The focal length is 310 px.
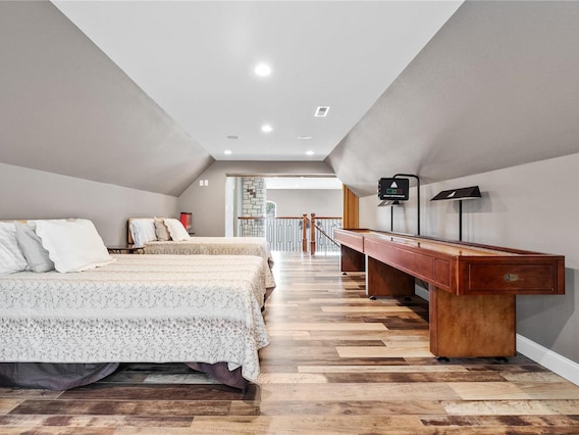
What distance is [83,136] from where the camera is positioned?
9.46ft

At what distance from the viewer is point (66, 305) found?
1752 mm

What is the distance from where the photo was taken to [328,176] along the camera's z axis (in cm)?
695

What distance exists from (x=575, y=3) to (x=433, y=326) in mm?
1950

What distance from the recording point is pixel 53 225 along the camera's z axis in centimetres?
232

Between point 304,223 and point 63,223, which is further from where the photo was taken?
point 304,223

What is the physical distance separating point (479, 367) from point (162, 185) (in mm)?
5171

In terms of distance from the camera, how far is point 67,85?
2.29m

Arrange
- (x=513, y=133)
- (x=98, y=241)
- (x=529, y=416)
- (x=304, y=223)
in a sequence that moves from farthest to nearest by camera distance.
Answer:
(x=304, y=223) → (x=98, y=241) → (x=513, y=133) → (x=529, y=416)

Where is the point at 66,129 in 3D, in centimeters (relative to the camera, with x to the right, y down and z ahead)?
(-198, -78, 265)

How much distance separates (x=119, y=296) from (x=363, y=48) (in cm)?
238

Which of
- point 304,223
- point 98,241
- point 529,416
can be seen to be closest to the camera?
point 529,416

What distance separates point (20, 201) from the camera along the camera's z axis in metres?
2.58

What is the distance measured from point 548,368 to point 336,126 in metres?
3.28

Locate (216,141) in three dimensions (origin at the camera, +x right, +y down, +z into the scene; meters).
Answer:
(-1.20, -1.25, 4.98)

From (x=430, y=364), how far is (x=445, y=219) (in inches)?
68.4

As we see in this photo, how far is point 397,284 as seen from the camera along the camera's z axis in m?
3.80

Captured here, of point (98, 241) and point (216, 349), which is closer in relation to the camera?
point (216, 349)

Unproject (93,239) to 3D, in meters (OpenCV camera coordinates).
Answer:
(-1.69, 0.19, 2.58)

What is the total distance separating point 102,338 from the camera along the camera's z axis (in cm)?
176

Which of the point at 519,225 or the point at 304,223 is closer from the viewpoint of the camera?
the point at 519,225

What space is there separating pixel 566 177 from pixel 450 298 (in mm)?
1063

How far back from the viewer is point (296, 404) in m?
1.69
